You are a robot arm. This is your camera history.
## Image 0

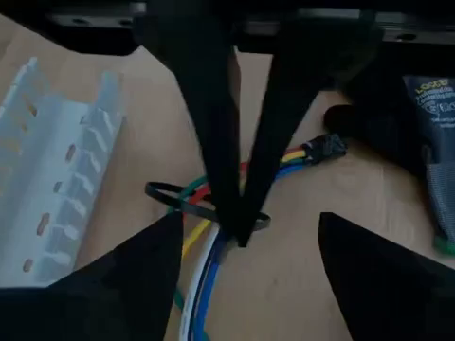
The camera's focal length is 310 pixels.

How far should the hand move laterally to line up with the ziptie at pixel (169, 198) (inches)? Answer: 1.8 inches to the left, more or less.
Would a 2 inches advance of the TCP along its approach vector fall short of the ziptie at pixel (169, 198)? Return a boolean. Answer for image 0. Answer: true
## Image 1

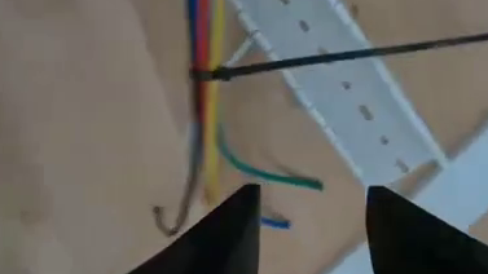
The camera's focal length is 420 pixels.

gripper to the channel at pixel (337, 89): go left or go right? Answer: For the channel at pixel (337, 89), it's right.
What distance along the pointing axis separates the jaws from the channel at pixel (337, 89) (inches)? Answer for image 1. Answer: Approx. 7.6 inches.
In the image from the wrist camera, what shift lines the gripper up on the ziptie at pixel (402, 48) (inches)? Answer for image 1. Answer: Move 2.9 inches to the right and 0.3 inches up to align with the ziptie at pixel (402, 48).
